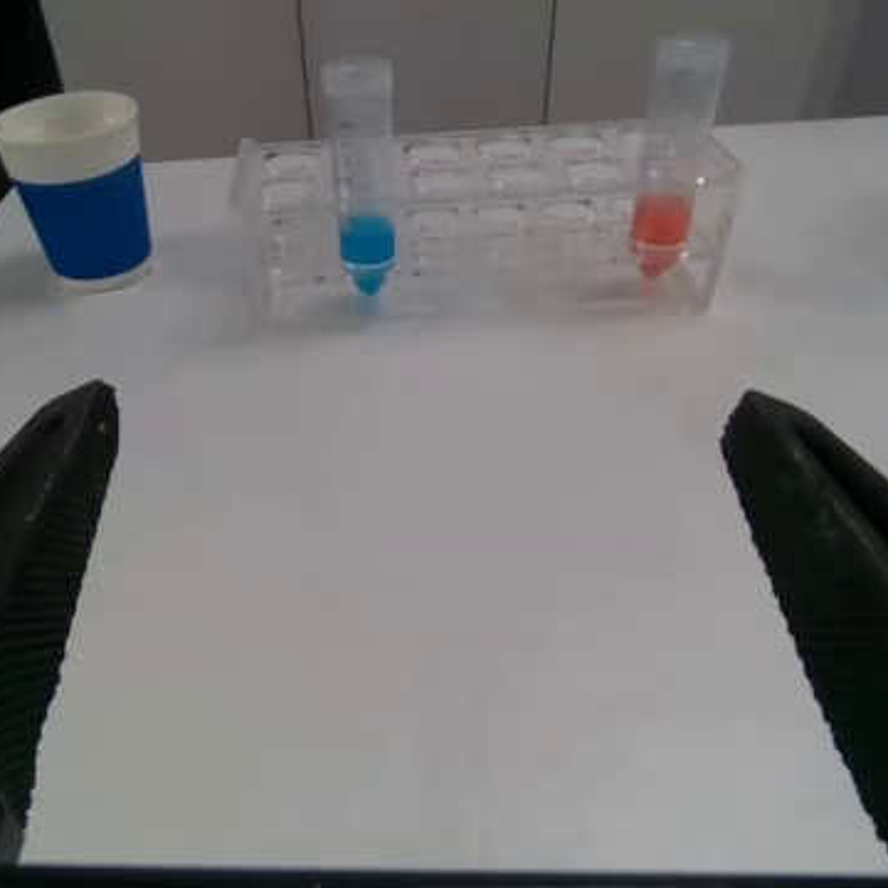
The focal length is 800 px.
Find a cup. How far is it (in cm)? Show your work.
Position in the image: (90, 235)
Edges: (60, 96), (79, 287)
Apparent size = sqrt((79 - 60)^2 + (287 - 96)^2) = 192 px
True size: about 10.6 cm
Depth = focal length * true size / apparent size = 800 * 10.6 / 192 = 44.2 cm
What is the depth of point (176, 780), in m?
0.24
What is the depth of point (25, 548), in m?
0.09
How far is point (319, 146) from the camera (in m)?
0.41
